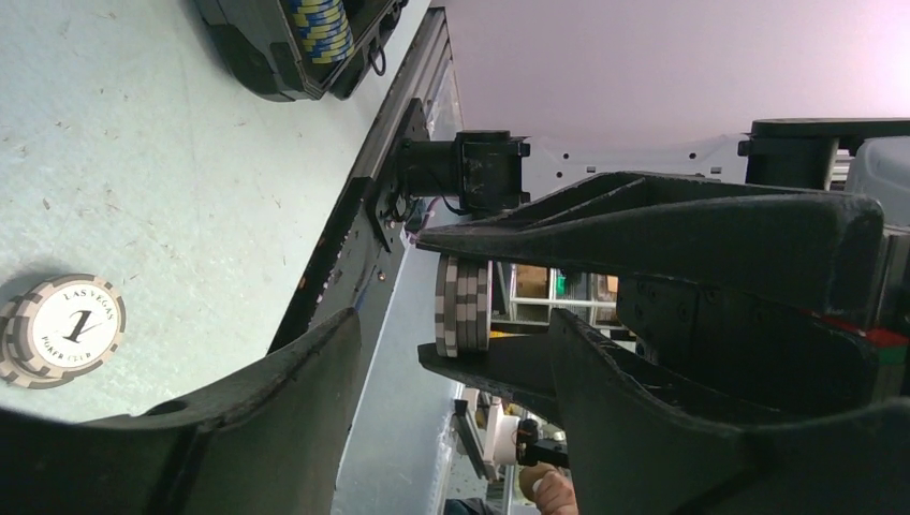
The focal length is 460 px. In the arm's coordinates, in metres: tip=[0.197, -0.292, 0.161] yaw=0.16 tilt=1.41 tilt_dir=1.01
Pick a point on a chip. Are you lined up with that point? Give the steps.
Chip: at (68, 324)
Going straight down, the gripper lands at: (452, 313)
Gap right in the image ≈ -0.012 m
Gap up in the image ≈ -0.007 m
Image right, in the arm's axes = (cos(yaw), sin(yaw)) = (cos(0.16), sin(0.16)) = (0.987, 0.159)
Image up, in the arm's axes = (-sin(yaw), cos(yaw)) = (-0.159, 0.987)
Move = gap right × image right + gap up × image up = -0.012 × (0.987, 0.159) + (-0.007) × (-0.159, 0.987) = (-0.011, -0.009) m
Goal = tip + move = (0.197, -0.292) + (-0.011, -0.009) = (0.186, -0.301) m
Length of the move = √((-0.011)² + (-0.009)²) = 0.014 m
Lined up (within 0.02 m)? 0.014 < 0.02, so yes
